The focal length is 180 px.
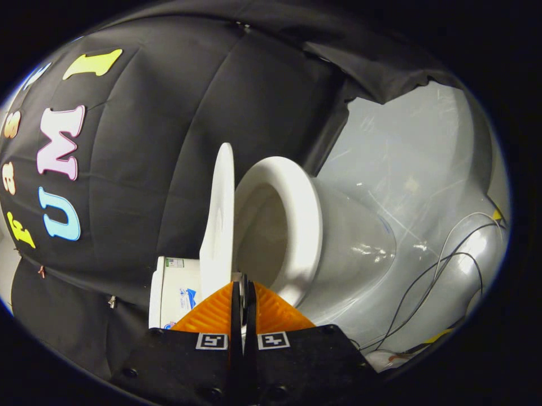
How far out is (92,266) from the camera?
2.096 feet

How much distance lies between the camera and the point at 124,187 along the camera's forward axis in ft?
1.862

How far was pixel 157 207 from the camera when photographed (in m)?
0.666

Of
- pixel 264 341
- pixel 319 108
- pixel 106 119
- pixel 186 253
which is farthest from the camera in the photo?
pixel 186 253

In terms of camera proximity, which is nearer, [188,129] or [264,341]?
[264,341]

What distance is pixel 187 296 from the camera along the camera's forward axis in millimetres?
429

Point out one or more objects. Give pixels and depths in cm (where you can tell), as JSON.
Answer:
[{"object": "toilet lid", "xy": [220, 225]}, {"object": "cistern", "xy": [174, 290], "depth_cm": 42.6}, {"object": "toilet seat", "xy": [298, 225]}, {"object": "black cloth wall", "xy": [148, 169], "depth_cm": 57.8}, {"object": "bowl", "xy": [267, 237]}]

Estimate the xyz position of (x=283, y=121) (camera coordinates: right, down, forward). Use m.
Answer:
(0.059, -0.373, 0.675)

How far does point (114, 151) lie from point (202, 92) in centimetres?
41.2

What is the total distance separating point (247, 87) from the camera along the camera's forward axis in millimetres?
551

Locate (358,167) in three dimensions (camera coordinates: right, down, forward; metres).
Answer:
(0.321, -0.150, 0.612)

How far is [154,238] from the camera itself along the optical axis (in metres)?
0.731

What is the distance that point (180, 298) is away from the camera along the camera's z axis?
0.416 meters

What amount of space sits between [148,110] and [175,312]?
752 mm

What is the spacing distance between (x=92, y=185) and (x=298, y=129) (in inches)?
36.02

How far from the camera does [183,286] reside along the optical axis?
1.494ft

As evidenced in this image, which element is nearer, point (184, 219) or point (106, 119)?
point (106, 119)

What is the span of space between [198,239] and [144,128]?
2.031 feet
